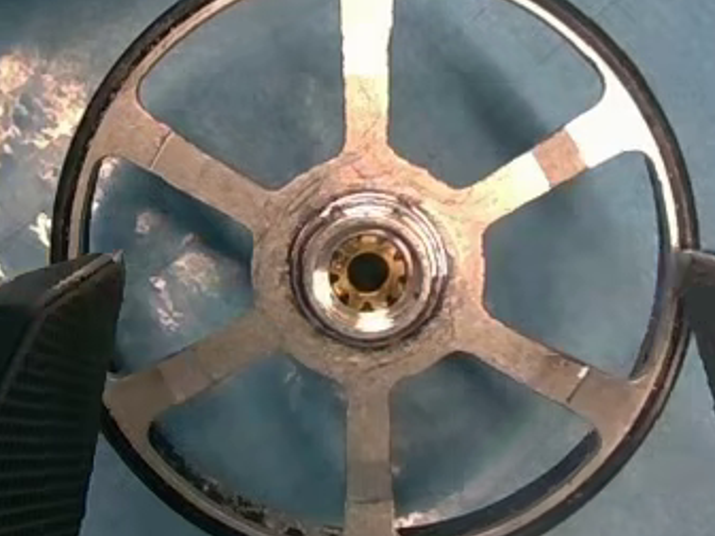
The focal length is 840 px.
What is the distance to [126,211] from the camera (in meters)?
0.14

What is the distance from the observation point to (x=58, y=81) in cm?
13.4

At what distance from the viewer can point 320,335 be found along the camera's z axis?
4.08 inches

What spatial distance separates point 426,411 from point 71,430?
0.239 ft

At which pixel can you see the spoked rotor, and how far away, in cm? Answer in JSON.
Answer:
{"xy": [371, 260], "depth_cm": 10.3}

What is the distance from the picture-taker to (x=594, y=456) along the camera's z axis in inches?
4.33

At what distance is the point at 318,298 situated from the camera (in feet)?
0.34

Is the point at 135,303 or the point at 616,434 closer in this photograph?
the point at 616,434

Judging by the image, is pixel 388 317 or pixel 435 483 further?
pixel 435 483

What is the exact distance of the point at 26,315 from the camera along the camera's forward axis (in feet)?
0.25

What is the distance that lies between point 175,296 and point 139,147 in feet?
0.12

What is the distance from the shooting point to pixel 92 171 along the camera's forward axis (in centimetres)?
10.5

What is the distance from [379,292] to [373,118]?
21mm

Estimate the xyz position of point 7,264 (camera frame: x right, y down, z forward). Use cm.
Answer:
(-5.6, -0.1, 13.1)

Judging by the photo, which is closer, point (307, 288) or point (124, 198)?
point (307, 288)

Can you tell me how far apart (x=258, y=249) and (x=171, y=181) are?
14mm

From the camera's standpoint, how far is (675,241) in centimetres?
10.7

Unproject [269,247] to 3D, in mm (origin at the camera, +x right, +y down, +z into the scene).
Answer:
(-11, -3, 103)
